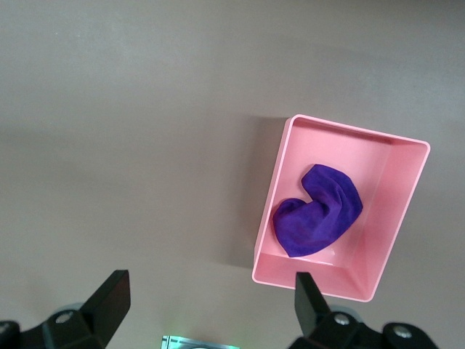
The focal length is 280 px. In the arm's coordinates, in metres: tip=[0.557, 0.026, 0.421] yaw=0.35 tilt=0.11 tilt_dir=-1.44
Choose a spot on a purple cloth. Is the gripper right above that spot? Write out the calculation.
Purple cloth: at (309, 227)
Going straight down, the gripper lands at: (232, 158)
Offset right in the picture ≈ 0.153 m
Offset up in the picture ≈ -0.132 m
Picture right, in the arm's axes = (cos(yaw), sin(yaw)) = (cos(0.35), sin(0.35)) = (0.939, 0.343)
Picture up, in the arm's axes = (-sin(yaw), cos(yaw)) = (-0.343, 0.939)
Move = offset right × picture right + offset up × picture up = 0.153 × (0.939, 0.343) + (-0.132) × (-0.343, 0.939) = (0.189, -0.071) m
New position = tip + move = (0.557, 0.026) + (0.189, -0.071) = (0.746, -0.045) m
Length of the move = √(0.189² + (-0.071)²) = 0.202 m
Lined up (within 0.02 m)? 0.202 ≥ 0.02, so no
